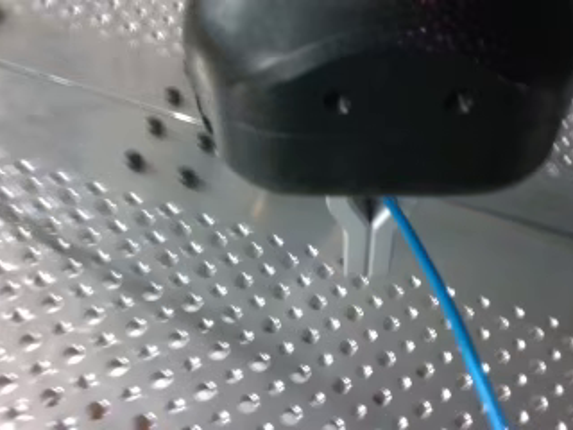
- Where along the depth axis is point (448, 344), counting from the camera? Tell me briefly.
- Point (448, 344) sits about 27.6 cm away.
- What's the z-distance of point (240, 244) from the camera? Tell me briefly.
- Approximately 29.6 cm.
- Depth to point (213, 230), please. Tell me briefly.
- Its depth is about 29.9 cm.
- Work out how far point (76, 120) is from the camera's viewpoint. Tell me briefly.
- About 33.2 cm.
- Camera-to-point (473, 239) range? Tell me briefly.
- Roughly 32.2 cm from the viewpoint.
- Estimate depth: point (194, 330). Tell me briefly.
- Around 26.2 cm.
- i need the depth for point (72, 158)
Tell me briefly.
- Approximately 31.4 cm.
